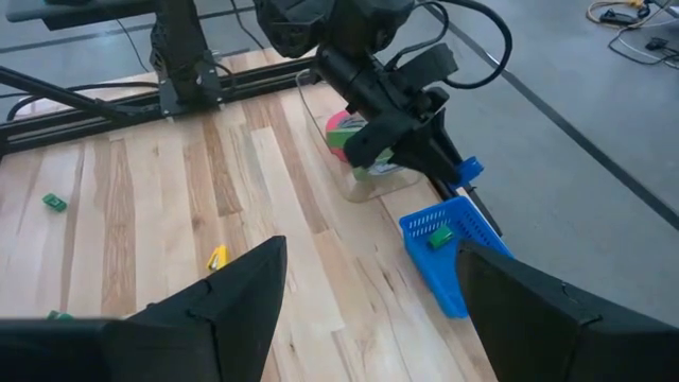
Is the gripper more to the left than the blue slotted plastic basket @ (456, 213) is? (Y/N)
Y.
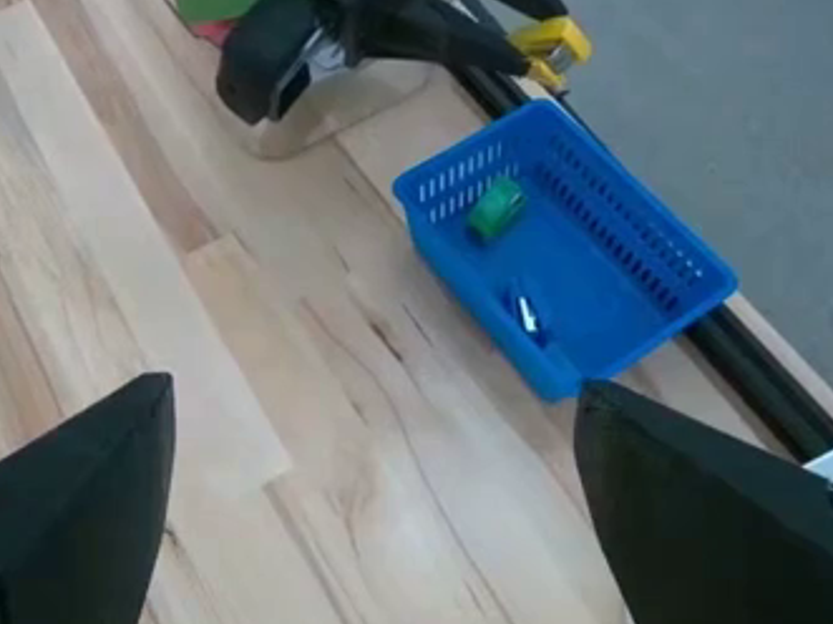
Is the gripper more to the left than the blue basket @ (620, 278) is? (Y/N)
Y.
